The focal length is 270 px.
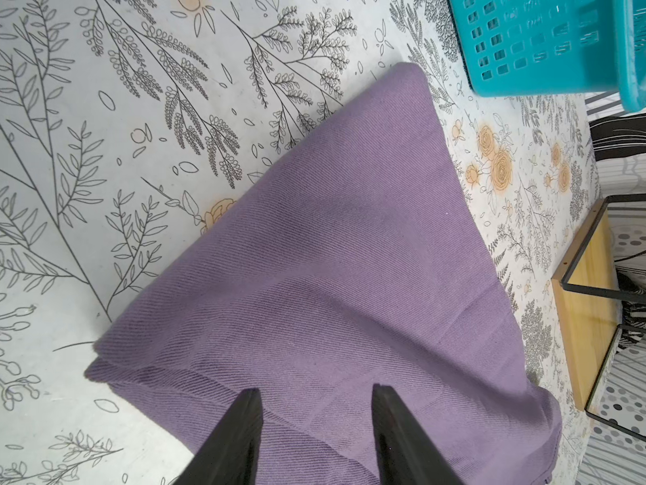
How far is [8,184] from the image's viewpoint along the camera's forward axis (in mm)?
98

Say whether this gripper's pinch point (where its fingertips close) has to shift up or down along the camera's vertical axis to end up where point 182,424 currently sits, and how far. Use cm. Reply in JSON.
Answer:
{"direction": "down", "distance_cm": 3.5}

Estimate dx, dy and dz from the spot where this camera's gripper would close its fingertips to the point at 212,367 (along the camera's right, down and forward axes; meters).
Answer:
(-0.050, 0.008, 0.037)

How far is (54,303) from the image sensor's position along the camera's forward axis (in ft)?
0.355

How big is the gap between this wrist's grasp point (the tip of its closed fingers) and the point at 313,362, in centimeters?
6.6

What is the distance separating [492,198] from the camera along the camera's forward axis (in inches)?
11.64

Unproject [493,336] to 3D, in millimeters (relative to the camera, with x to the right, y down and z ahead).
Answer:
(163, 84, 269)

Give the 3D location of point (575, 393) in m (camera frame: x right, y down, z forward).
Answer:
(0.438, 0.246, 0.495)

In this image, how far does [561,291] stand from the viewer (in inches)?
15.69

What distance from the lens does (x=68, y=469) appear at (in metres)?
0.116

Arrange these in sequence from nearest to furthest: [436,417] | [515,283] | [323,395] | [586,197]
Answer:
[323,395] → [436,417] → [515,283] → [586,197]

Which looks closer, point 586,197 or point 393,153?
point 393,153

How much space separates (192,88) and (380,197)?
4.87 inches

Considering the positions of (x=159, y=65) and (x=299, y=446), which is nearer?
(x=159, y=65)

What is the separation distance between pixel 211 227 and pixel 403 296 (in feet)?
0.458

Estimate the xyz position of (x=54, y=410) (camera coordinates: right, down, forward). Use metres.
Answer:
(-0.116, 0.068, 0.111)

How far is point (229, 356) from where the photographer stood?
0.136 meters

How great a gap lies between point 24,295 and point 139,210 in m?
0.052

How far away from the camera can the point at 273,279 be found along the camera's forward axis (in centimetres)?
14.6

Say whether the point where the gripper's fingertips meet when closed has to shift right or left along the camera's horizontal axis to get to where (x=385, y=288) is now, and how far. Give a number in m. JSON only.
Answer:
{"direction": "right", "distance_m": 0.047}

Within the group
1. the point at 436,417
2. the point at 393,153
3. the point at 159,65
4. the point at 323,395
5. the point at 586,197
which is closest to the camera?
the point at 159,65

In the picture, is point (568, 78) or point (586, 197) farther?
point (586, 197)

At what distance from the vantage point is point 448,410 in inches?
8.38

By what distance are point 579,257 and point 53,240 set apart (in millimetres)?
581

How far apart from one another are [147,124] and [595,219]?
61.6cm

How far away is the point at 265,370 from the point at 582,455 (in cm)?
76.4

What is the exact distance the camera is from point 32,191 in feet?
0.335
